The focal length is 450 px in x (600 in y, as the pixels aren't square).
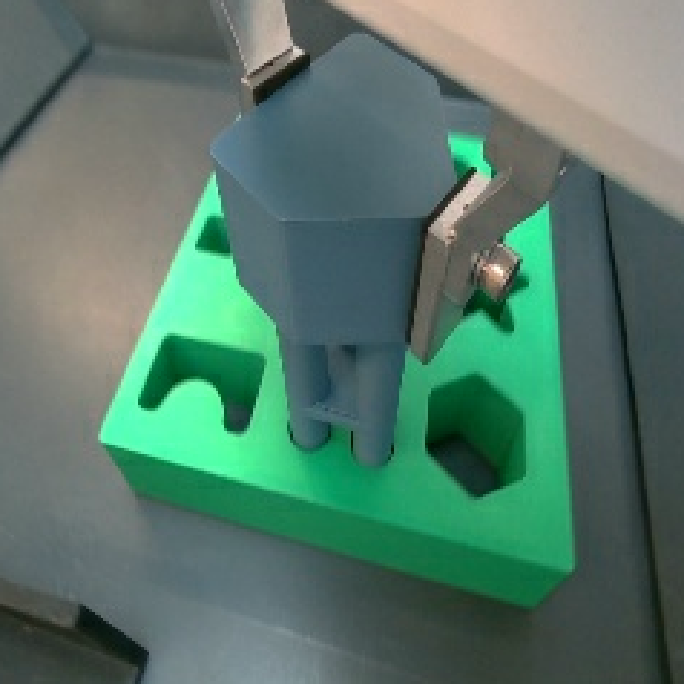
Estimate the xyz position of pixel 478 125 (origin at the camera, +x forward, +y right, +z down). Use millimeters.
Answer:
(422, 127, -152)

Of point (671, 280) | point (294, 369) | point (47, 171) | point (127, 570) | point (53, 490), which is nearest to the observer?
point (294, 369)

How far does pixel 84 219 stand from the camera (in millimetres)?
365

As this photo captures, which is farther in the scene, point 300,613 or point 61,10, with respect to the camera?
point 61,10

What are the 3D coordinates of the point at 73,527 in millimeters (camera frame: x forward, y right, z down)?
(249, -154, 80)

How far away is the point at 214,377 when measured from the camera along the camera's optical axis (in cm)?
27.2

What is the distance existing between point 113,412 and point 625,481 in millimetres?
289

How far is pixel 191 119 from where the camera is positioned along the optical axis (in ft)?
1.408

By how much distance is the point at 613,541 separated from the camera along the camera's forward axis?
249mm

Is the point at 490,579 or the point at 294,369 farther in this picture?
the point at 490,579

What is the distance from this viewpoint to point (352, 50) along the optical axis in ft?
0.513

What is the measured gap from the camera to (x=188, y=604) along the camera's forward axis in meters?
0.231

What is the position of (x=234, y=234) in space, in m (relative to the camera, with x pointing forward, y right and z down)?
(0.143, -0.035, -0.026)

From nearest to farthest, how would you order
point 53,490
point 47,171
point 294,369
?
point 294,369, point 53,490, point 47,171

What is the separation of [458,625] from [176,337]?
0.626ft

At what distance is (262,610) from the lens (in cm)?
23.0

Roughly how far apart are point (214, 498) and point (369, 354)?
0.122 m

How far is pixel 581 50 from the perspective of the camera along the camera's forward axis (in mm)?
65

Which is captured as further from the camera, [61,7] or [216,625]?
[61,7]

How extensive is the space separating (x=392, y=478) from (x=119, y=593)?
0.504 ft

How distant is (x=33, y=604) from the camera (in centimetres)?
17.4

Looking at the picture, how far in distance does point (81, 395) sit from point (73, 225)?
0.434 feet
